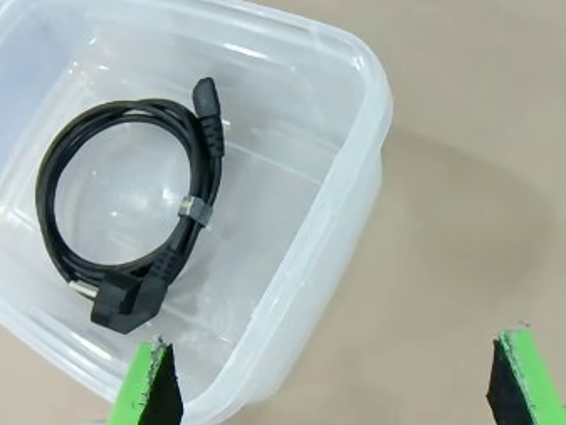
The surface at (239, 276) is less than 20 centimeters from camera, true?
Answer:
nope
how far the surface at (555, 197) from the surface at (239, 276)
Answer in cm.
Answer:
~20.5 centimeters
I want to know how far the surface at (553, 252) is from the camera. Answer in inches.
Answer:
It's about 13.3 inches away.
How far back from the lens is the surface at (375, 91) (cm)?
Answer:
It's about 28.3 centimeters away.
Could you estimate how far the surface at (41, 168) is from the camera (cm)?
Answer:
The surface at (41, 168) sits about 43.4 centimeters away.
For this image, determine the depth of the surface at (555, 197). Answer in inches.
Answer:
Around 13.7 inches.
